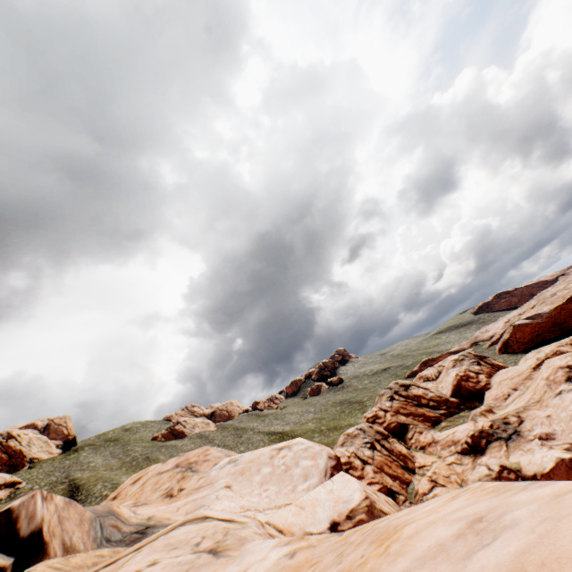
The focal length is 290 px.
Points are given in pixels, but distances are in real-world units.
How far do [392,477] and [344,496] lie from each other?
28772mm

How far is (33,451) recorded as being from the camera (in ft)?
241

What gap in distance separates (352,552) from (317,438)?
203 ft

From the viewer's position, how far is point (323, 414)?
2904 inches

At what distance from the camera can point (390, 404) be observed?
5050 centimetres

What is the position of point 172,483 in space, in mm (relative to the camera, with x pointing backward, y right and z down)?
(-19906, -7931, 13717)

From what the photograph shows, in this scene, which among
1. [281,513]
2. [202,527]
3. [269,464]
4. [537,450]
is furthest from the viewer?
[537,450]

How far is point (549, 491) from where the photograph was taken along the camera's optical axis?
7.48 feet

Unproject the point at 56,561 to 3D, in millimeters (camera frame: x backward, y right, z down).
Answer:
(-8461, -6782, 8157)

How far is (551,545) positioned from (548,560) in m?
0.12

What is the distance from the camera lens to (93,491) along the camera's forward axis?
2007 inches

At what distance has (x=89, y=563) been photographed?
26.4 ft

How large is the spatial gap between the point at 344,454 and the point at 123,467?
56377 millimetres

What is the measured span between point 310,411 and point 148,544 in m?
78.6

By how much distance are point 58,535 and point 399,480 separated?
119 feet

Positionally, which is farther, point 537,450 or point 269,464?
point 537,450

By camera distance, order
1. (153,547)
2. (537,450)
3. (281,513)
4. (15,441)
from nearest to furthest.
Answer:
(153,547), (281,513), (537,450), (15,441)

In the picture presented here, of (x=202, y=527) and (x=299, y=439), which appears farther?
(x=299, y=439)

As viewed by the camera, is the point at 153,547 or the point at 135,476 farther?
the point at 135,476

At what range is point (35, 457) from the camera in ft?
238

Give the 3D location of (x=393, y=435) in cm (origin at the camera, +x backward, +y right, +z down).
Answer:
(-4600, 1732, 2408)

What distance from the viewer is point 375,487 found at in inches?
1266

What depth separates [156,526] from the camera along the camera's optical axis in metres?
12.7
